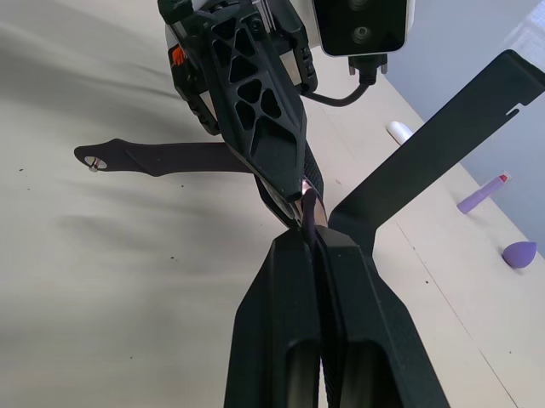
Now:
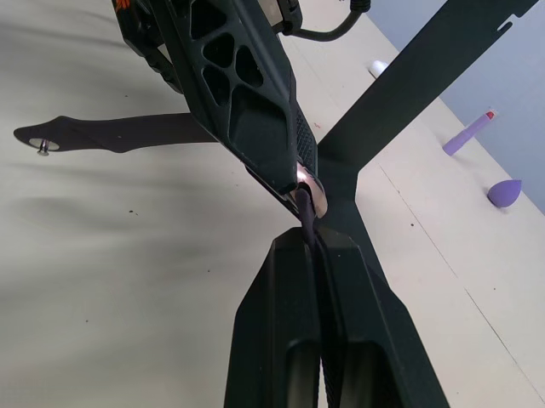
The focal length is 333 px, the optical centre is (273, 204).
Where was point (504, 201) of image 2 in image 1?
[519, 262]
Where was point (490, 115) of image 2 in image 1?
[504, 178]
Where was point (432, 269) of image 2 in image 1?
[446, 328]
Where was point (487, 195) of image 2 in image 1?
[502, 255]
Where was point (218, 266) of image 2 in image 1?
hidden
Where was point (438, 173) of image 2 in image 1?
[453, 231]
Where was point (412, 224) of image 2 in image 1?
[427, 282]
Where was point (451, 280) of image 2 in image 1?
[465, 341]
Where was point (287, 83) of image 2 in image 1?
moved
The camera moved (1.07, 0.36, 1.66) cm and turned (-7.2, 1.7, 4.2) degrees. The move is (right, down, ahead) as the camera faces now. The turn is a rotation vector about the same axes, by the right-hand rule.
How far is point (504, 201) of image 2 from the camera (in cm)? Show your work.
Same point in image 1: (519, 262)
Lens distortion: small
With the camera's turn undone = (519, 262) rotated by (7.2, -1.7, -4.2) degrees = (504, 202)
Shift in y = 202 - 201 = 1 px, too small to triangulate
Depth by eye ≈ 44.9 cm
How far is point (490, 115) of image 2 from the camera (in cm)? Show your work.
Same point in image 1: (504, 178)
Lens distortion: small
With the camera's turn undone = (504, 178) rotated by (7.2, -1.7, -4.2) degrees = (490, 120)
Shift in y = 120 - 115 = 5 px, too small to triangulate
Depth by eye ≈ 45.5 cm
